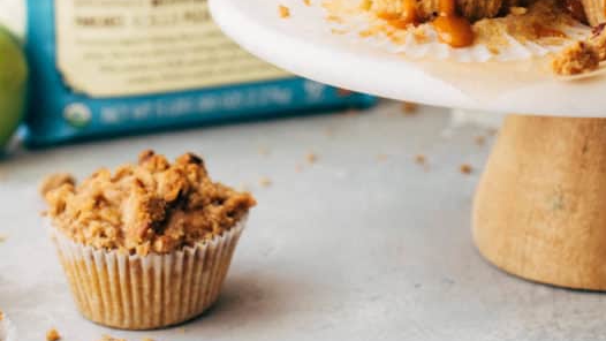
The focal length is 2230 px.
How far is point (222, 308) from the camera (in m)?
0.792
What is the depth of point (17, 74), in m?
0.940
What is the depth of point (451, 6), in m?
0.749
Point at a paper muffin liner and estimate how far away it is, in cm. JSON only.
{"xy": [146, 279], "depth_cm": 76.3}
